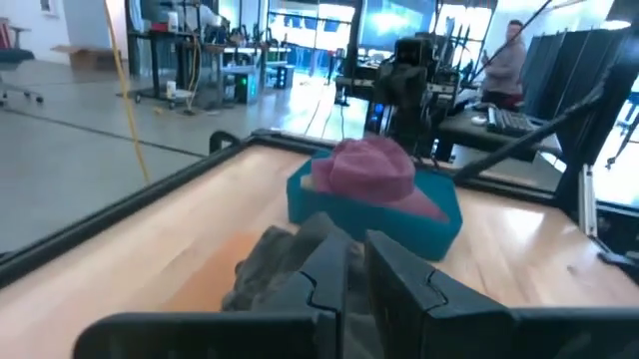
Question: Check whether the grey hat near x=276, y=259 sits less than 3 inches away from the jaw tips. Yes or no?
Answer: No.

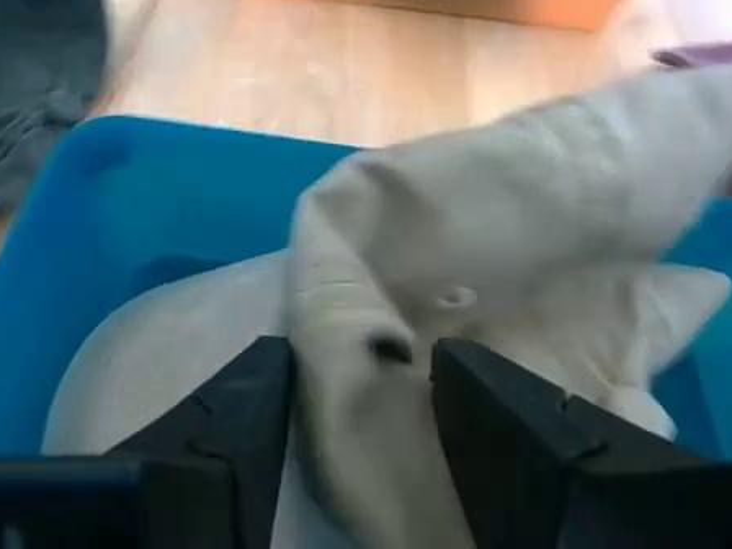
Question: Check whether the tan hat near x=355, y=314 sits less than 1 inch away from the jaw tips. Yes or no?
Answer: Yes.

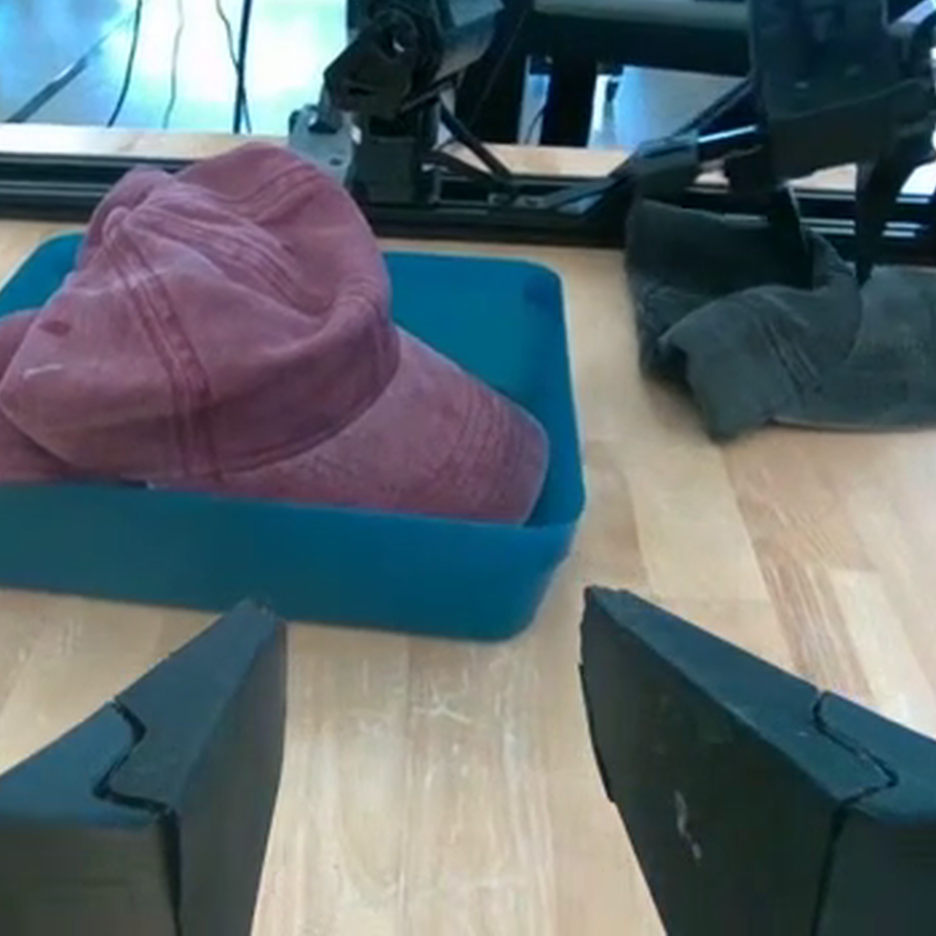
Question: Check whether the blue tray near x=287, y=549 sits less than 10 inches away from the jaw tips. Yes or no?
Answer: Yes.

